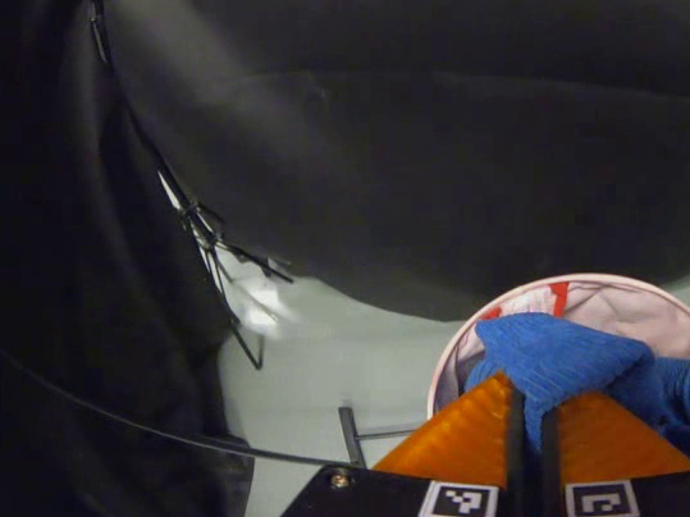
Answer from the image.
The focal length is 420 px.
What's the depth of the pale floor at x=330, y=361 in this frame? About 97.3 cm.
Estimate the distance that separates the pale floor at x=330, y=361 and point x=414, y=376. Roughly 20.2 cm.
What's the z-distance of point x=223, y=321 from the camera? It's roughly 103.5 cm from the lens.
How far away from the viewer does point x=346, y=433 sit? 87.5 cm or so.
Please estimate how far point x=597, y=415 lies from point x=421, y=353. ~85.3 cm
How far away does point x=597, y=415 sit from the point where this was shot? Somewhere near 9.5 cm.
